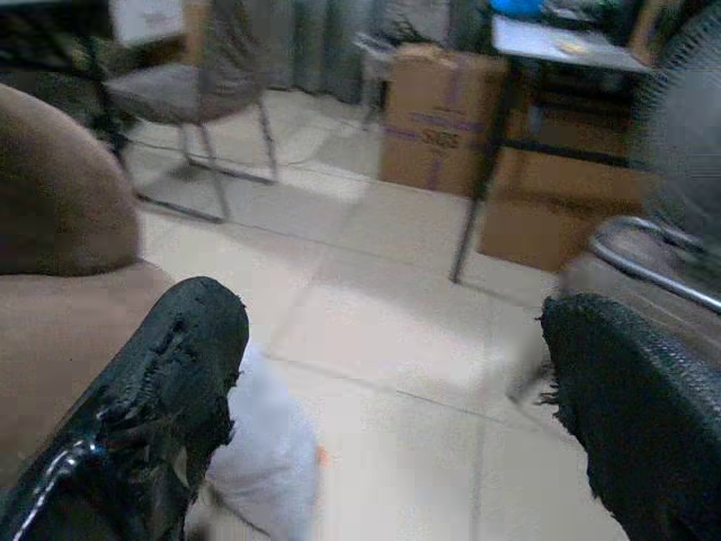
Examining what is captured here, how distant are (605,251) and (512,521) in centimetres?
54.1

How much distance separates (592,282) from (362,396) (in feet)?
1.801

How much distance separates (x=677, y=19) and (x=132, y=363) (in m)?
1.219

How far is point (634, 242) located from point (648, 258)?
5.7 centimetres

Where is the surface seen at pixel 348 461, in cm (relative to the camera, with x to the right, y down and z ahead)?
(-2.4, 39.6, 93.6)

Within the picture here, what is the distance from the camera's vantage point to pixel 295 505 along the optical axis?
2.513 ft

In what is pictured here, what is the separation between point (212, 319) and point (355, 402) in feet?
3.319

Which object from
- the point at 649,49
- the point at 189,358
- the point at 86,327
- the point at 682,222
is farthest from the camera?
the point at 649,49

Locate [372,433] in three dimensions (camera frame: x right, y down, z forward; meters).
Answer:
(0.026, 0.358, 0.992)

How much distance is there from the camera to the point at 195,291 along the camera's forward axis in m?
0.088

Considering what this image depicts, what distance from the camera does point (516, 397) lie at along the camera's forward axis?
42.60 inches

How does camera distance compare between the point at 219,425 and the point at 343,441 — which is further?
the point at 343,441

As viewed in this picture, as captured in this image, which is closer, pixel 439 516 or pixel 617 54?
pixel 439 516

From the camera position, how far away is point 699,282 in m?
0.822

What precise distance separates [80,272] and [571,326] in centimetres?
88.1

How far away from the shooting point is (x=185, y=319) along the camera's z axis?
0.077 m

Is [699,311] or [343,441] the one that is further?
[343,441]

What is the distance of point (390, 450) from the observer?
0.964 meters

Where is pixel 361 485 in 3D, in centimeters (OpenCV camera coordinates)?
(0.2, 42.8, 90.1)

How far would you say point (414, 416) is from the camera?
1.034 meters

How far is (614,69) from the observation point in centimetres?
98.4

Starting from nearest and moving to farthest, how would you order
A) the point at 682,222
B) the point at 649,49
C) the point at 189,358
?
the point at 189,358 → the point at 682,222 → the point at 649,49

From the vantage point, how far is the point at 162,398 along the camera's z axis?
6.5 cm
